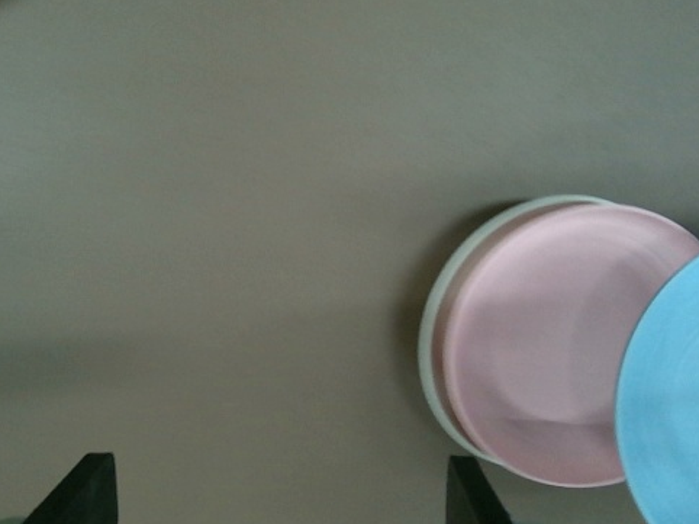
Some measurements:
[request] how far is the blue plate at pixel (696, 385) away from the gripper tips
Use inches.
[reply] roughly 11.0 inches
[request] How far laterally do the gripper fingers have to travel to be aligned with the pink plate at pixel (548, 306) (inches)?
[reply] Best guess: 6.4 inches right.
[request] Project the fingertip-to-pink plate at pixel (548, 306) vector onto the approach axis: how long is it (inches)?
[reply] Estimated 8.1 inches.
